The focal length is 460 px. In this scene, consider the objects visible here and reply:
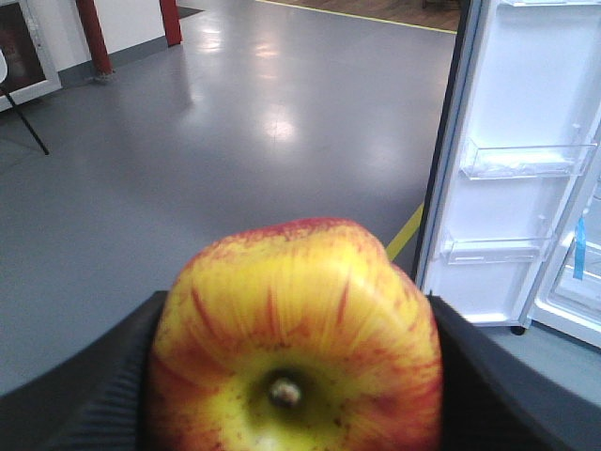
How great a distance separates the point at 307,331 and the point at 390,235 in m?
1.94

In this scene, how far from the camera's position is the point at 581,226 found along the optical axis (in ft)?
4.54

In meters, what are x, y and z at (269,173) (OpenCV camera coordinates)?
(-0.157, -0.196, 2.399)

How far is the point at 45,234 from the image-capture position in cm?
204.8

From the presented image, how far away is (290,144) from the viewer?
264.4cm

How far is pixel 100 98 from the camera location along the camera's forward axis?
319.6 cm

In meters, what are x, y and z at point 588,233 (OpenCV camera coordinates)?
(0.883, 0.068, 1.428)

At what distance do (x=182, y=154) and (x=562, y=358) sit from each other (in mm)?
2000

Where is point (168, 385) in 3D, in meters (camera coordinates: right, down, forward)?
(-0.026, 0.034, 0.091)

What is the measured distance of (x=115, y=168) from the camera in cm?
246.9

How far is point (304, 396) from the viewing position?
3.74 inches

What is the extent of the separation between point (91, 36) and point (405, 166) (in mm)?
2345

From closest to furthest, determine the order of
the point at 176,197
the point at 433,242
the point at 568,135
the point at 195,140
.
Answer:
the point at 568,135 → the point at 433,242 → the point at 176,197 → the point at 195,140

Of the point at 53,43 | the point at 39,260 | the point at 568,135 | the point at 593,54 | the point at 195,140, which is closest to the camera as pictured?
the point at 593,54

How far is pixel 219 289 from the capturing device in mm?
88

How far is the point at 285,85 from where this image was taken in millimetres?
3309

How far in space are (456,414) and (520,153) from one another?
1.14 meters

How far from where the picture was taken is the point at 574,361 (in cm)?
148.4

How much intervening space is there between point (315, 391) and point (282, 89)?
329.7 cm

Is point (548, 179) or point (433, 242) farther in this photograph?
point (433, 242)

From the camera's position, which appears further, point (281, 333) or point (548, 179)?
point (548, 179)

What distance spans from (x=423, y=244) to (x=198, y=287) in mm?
1268

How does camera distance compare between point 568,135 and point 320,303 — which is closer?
point 320,303
